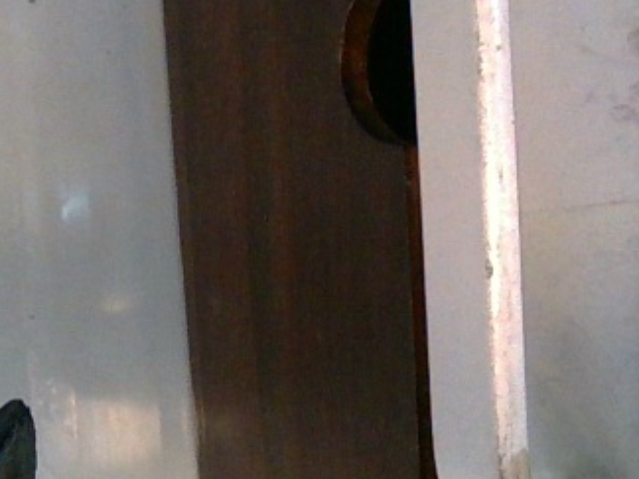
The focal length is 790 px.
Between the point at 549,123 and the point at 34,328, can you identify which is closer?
the point at 549,123

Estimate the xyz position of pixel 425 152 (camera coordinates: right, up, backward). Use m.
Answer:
(0.015, 0.012, -0.112)

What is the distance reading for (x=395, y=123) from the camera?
0.529 ft

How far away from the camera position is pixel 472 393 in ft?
0.36

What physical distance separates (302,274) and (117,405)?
9.2 centimetres

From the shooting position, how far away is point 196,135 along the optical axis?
9.47 inches

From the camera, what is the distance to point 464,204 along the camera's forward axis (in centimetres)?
10.7

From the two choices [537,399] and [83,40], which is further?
[83,40]

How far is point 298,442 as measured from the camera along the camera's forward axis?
201 millimetres

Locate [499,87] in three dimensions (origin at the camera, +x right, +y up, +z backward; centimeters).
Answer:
(2.4, 2.0, -10.4)

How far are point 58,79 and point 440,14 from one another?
6.41 inches

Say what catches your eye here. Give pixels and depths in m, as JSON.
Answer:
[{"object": "drawer", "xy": [273, 265], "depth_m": 0.205}, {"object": "half-round notch", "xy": [379, 56], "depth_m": 0.165}]

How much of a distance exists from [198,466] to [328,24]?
0.515 feet

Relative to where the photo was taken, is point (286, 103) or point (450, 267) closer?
point (450, 267)

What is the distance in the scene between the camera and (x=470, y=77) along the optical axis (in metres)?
0.10

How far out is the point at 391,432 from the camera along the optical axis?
0.552ft

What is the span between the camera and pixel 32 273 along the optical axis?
23.2 cm

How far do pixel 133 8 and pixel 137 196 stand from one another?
6.0cm
